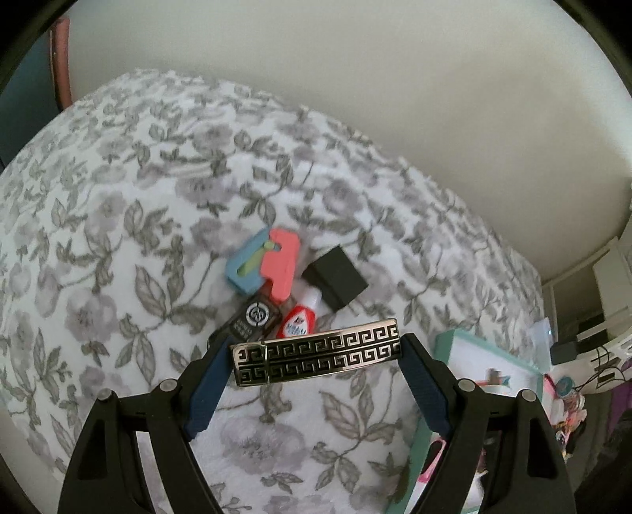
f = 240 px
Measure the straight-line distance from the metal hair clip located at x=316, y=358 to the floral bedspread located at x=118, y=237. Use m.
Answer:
0.234
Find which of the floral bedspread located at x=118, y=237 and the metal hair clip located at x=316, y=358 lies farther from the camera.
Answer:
floral bedspread
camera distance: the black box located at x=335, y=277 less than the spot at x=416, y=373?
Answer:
no
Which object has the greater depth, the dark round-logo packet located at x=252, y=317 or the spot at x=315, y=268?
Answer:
spot at x=315, y=268
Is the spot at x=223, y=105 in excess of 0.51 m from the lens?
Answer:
no
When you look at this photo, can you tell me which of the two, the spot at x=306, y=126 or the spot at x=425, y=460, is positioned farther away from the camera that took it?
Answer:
spot at x=306, y=126
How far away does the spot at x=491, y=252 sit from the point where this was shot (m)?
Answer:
0.361
